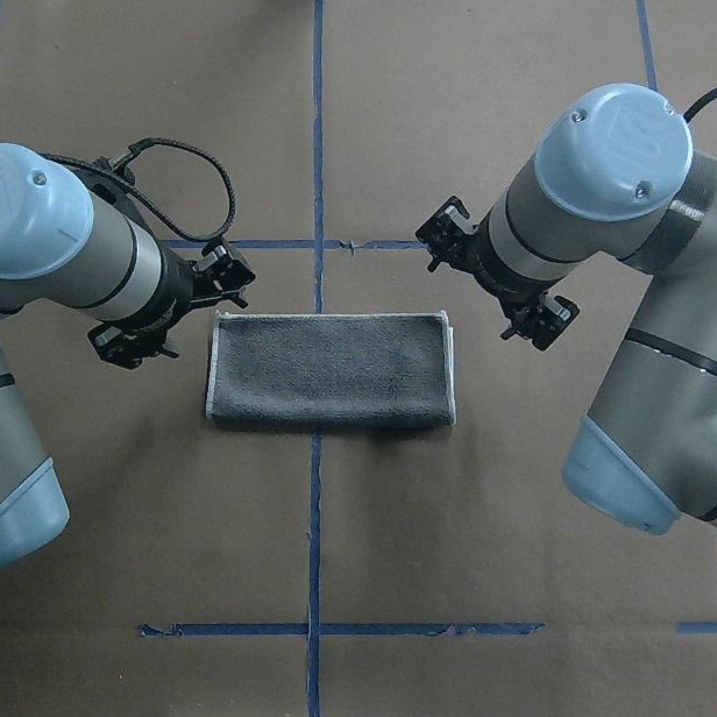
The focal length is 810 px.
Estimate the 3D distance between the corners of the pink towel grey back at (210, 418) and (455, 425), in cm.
24.8
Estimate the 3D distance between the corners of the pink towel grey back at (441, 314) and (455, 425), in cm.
11.8
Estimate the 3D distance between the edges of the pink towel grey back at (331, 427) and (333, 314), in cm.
11.9
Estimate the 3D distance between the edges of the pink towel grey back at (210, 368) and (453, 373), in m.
0.250
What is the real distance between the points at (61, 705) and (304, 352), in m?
0.399
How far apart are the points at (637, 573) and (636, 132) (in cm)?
48.7
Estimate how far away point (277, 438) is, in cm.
82.1
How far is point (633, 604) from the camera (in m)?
0.766
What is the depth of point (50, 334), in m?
0.856
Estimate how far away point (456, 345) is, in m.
0.854
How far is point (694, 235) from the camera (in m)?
0.470
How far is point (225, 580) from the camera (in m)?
0.768
